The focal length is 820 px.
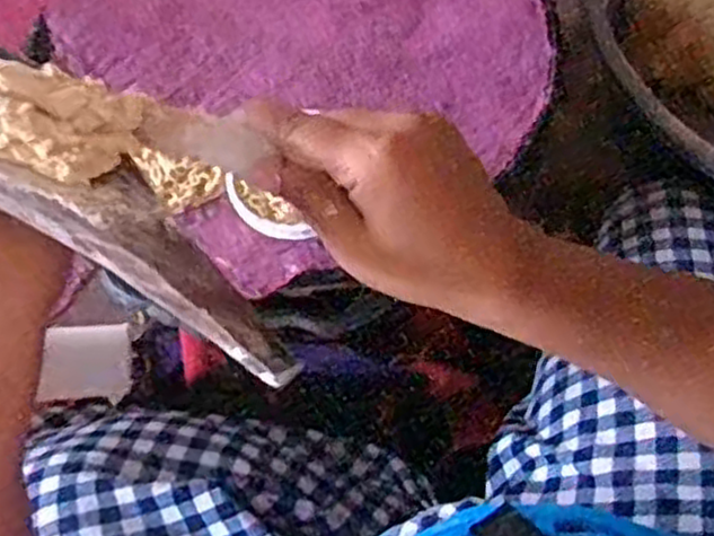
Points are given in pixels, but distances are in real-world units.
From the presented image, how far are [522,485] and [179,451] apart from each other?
0.738 ft

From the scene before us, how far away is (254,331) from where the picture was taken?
280 millimetres

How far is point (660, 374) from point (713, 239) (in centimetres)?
23.3

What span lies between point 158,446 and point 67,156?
32.7 centimetres

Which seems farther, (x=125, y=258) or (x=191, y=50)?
(x=191, y=50)

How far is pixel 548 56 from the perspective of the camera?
20.80 inches

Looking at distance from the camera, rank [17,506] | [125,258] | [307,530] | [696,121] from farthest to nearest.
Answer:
[696,121] → [307,530] → [17,506] → [125,258]

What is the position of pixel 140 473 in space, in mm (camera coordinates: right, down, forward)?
(-133, 125, 555)

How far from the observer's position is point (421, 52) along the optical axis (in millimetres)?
546

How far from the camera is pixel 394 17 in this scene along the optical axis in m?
0.563

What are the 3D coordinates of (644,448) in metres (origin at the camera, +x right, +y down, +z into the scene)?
(0.169, 0.104, 0.476)

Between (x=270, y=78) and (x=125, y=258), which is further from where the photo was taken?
(x=270, y=78)

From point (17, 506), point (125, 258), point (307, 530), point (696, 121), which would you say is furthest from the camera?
point (696, 121)

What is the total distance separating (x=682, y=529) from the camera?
0.452 metres

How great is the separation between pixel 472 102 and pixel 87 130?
292 millimetres

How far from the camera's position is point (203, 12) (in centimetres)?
58.1

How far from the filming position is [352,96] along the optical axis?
54.1cm

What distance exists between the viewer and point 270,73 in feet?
1.830

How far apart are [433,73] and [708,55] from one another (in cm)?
35.5

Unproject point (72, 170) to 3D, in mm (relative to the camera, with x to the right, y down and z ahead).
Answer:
(-94, -34, 286)

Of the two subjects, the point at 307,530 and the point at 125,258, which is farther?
the point at 307,530

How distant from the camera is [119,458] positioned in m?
0.563

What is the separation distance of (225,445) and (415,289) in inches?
11.90
